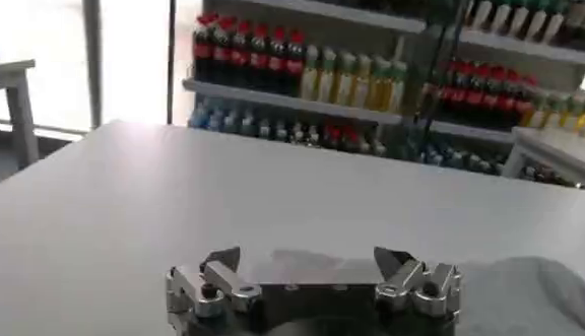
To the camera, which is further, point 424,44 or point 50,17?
point 50,17

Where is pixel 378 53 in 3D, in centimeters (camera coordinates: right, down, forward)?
(42.0, -56.2, 164.8)

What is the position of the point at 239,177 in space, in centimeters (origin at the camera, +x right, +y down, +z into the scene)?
(-7.6, 1.3, 47.9)

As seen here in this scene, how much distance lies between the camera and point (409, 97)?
1.340 m

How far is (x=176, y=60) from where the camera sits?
1.627 meters

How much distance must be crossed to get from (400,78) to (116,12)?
1506 millimetres

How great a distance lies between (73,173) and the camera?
41.0cm

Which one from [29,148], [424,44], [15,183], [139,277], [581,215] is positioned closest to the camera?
[139,277]

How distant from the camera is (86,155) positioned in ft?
1.502

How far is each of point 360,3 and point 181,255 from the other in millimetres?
1269

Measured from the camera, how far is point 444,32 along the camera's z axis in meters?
1.162

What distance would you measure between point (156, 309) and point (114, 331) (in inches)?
1.24

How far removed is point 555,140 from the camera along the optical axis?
1128 mm

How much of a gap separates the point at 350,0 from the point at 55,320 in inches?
53.21

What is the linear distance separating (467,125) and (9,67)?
1.572 metres

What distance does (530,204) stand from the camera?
1.879 feet

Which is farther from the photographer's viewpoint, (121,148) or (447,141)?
(447,141)

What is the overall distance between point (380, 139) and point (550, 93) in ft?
2.325

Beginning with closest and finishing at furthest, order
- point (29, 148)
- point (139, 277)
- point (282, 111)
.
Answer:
point (139, 277) → point (29, 148) → point (282, 111)

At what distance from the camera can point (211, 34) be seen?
1.274 m

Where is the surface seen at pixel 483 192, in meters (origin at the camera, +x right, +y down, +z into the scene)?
(0.336, 0.043, 0.588)

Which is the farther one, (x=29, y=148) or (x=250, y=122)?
(x=250, y=122)

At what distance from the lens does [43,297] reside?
0.801 feet
